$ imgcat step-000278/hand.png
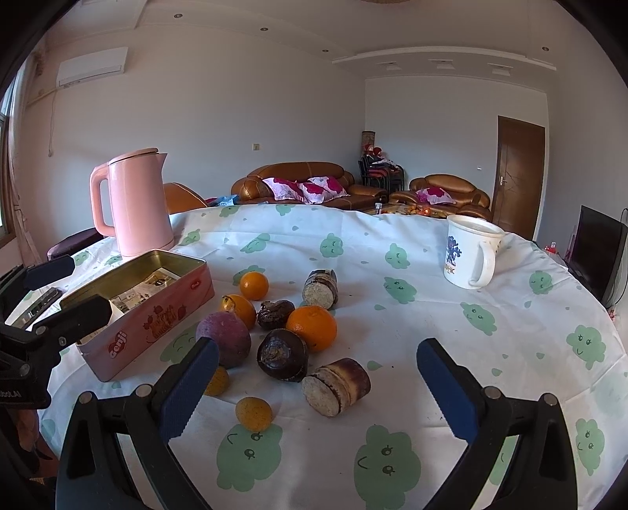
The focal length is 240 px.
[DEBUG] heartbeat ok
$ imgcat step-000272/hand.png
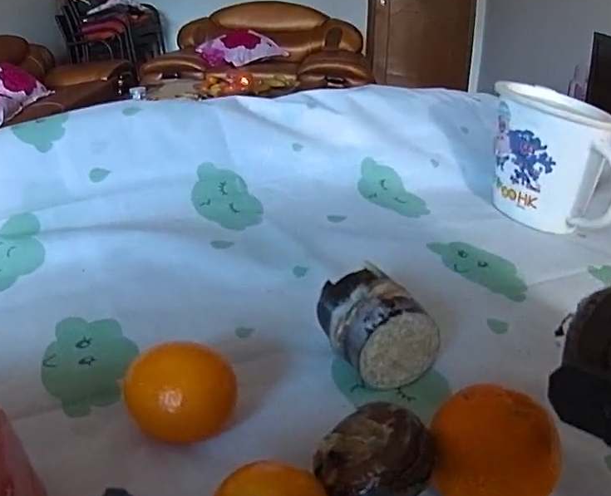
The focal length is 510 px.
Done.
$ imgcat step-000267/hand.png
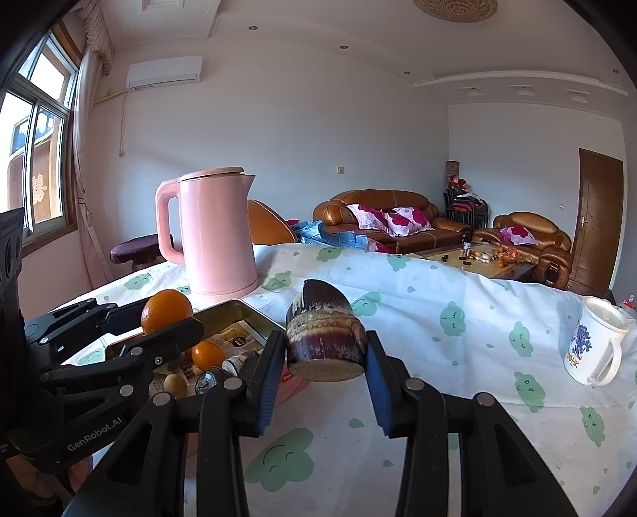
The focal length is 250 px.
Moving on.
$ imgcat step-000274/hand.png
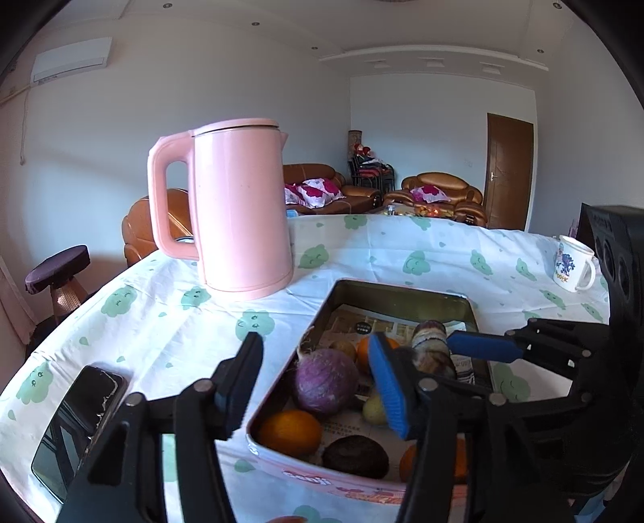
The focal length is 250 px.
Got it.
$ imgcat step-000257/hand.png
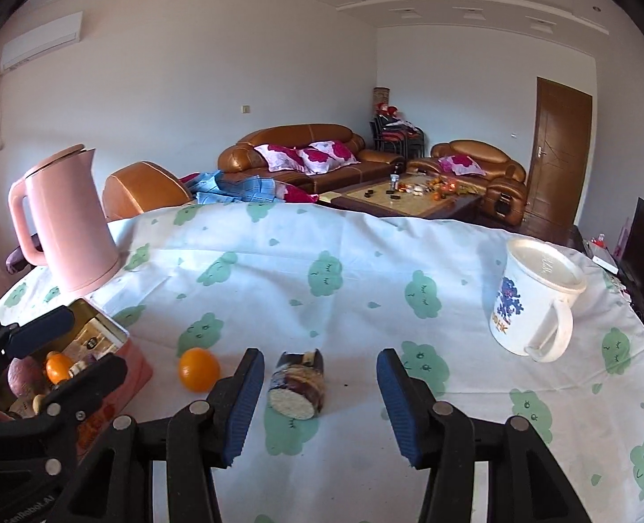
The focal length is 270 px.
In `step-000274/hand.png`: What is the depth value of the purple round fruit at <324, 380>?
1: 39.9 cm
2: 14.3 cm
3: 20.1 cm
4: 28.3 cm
2
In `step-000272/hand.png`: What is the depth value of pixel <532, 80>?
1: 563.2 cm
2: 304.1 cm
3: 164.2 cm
2
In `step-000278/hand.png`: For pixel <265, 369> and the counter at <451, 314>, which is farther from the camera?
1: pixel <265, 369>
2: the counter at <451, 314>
2
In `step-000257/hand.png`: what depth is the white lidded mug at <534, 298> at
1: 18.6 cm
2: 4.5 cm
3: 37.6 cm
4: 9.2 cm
1
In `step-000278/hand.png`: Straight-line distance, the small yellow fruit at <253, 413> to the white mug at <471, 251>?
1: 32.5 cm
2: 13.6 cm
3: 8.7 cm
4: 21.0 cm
1
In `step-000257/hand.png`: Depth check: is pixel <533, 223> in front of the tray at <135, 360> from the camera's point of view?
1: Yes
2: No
2
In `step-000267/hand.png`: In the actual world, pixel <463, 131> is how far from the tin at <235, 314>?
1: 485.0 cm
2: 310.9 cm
1
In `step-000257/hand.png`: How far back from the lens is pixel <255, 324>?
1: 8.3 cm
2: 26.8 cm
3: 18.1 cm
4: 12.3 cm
2
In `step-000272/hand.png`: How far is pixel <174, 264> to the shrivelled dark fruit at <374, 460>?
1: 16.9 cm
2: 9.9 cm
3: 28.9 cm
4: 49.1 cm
1
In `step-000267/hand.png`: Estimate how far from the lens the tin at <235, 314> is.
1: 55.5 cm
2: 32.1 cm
2
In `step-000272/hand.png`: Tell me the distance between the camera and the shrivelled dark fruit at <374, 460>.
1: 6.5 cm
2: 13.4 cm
2
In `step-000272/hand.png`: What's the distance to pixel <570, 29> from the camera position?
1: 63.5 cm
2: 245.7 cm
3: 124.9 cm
2
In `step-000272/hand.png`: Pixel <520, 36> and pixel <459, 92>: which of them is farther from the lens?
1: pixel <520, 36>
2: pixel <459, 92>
1
